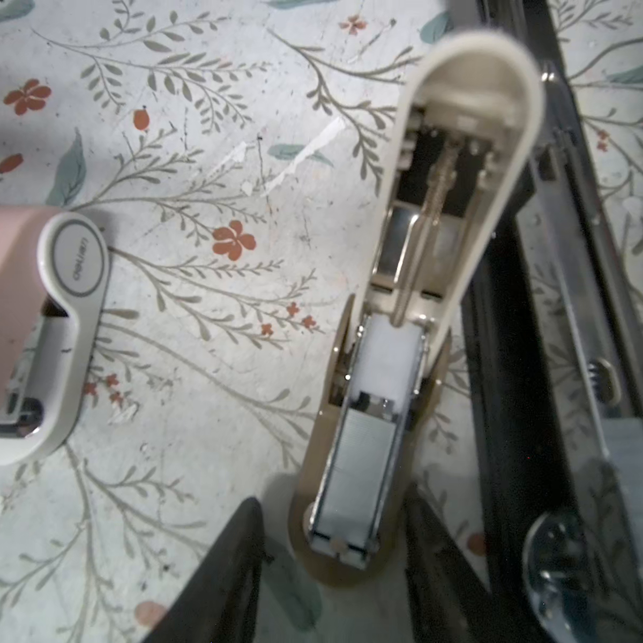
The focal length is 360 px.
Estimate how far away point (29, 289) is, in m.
0.093
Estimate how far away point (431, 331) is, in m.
0.087
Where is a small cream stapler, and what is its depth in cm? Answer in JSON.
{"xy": [378, 380], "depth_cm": 8.6}
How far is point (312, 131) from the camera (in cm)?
13.4
